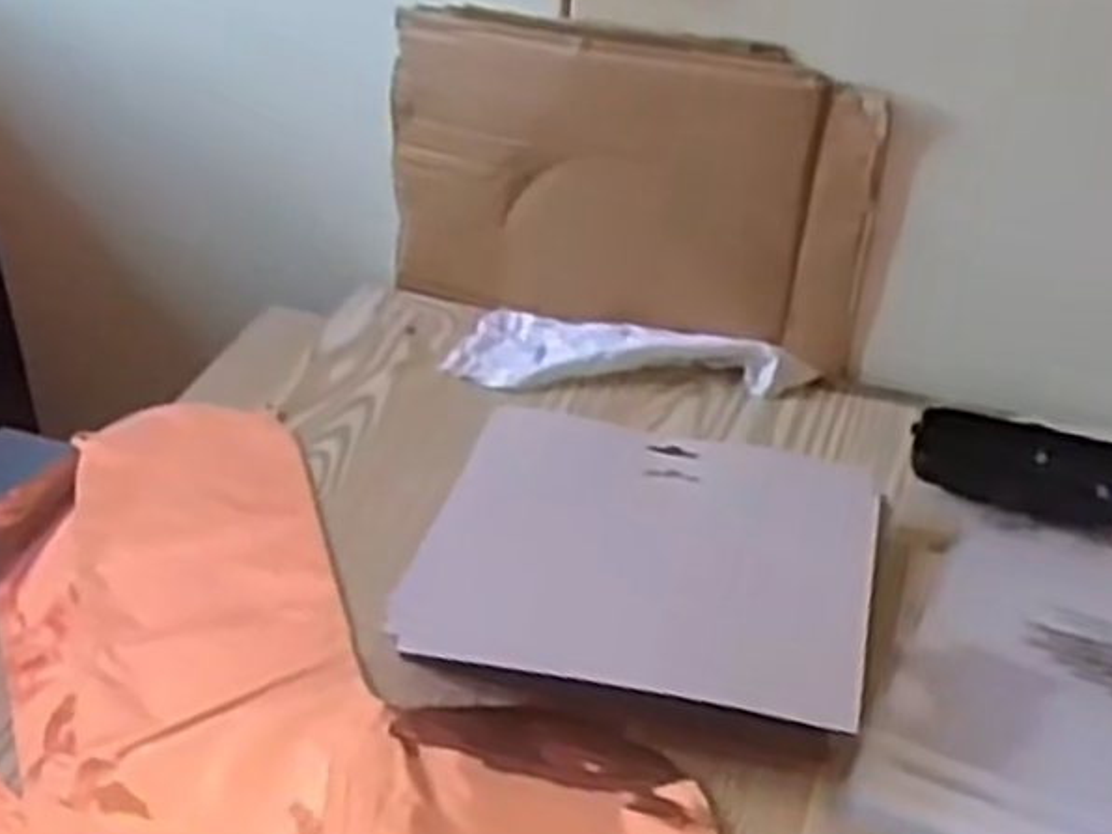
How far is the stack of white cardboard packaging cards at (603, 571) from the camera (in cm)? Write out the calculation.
Edge pixels: (391, 593), (865, 677)
Actual span ≈ 22.4 cm
Span in pixels = sqrt((865 - 391)^2 + (677 - 593)^2) = 481 px
Focal length ≈ 1440 px
Distance = focal length * actual span / span in pixels = 1440 * 22.4 / 481 = 67.1 cm
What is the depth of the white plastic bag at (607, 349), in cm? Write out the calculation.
Edge pixels: (442, 362), (815, 371)
Actual span ≈ 21.5 cm
Span in pixels = sqrt((815 - 442)^2 + (371 - 362)^2) = 373 px
Distance = focal length * actual span / span in pixels = 1440 * 21.5 / 373 = 83.0 cm
